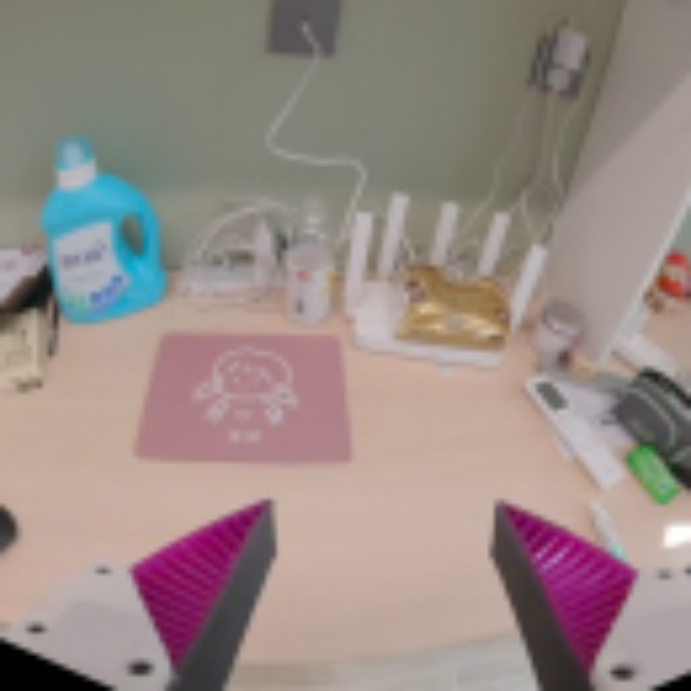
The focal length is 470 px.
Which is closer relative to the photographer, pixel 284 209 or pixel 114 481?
pixel 114 481

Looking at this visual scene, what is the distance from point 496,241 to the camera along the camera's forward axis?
659 millimetres

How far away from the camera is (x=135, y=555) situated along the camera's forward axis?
416 mm

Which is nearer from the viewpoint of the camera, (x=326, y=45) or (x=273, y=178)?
(x=326, y=45)

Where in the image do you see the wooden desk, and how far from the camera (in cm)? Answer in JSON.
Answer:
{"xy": [374, 491], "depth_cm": 50.9}

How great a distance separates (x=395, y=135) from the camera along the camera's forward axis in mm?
631

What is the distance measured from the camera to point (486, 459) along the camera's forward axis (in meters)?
0.550

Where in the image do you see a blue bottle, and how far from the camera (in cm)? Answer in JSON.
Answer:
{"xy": [103, 236], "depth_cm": 56.1}

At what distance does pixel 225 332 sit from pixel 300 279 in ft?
0.456

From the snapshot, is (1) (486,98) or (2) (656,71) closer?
(2) (656,71)

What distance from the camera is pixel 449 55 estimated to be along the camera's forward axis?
1.796 ft

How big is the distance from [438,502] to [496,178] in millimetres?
504

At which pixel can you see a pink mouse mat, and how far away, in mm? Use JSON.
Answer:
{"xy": [247, 395], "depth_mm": 586}

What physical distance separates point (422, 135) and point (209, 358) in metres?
0.444

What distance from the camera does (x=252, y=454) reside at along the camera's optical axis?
52.5cm

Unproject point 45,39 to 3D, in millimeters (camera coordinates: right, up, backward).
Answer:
(-447, 431, -439)

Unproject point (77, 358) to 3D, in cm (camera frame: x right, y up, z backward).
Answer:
(-39.0, -2.0, -59.3)

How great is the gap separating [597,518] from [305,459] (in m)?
0.364

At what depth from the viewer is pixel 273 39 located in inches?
20.13

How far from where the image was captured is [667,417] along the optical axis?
51.5 cm
